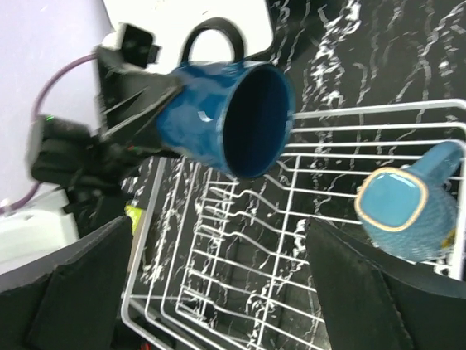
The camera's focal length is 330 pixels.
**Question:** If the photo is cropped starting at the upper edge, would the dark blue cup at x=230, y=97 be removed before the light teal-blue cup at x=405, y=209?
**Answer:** yes

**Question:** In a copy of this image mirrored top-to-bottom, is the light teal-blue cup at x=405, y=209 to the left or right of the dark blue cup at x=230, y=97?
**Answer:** right

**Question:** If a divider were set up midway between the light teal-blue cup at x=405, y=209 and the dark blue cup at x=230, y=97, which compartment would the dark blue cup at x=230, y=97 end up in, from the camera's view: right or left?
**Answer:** left

